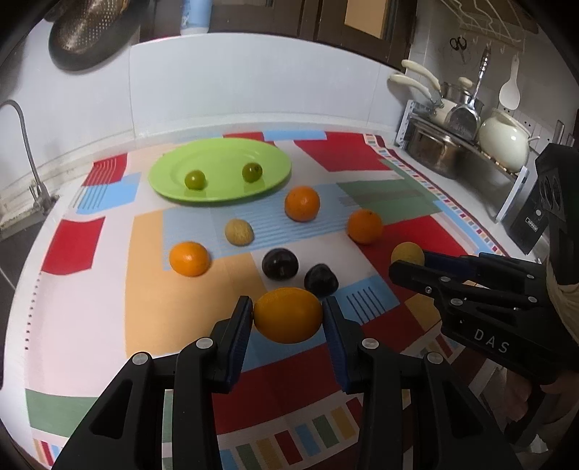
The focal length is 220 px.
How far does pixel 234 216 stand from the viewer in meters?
0.249

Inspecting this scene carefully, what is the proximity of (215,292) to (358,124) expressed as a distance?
1.853 feet

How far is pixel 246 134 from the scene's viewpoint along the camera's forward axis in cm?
42.3

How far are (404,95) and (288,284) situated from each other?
0.682 meters

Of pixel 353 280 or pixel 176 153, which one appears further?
pixel 176 153

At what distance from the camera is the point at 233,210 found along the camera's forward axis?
0.256 m

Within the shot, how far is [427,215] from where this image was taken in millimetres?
315

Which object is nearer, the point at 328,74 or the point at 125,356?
the point at 125,356

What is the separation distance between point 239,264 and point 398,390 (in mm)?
172

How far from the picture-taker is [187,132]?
37.6 centimetres

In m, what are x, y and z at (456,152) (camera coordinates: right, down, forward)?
(0.460, -0.253, 0.432)

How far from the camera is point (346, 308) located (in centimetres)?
18.0

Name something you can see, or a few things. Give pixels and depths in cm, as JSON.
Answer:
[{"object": "patchwork mat", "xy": [152, 289], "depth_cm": 16.7}]

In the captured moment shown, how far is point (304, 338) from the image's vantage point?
10.7cm

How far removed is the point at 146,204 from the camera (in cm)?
24.9

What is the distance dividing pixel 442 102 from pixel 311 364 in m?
0.686

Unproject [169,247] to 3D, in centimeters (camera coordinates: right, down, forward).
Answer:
(-11.9, 0.2, 20.4)

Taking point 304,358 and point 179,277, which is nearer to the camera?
point 304,358
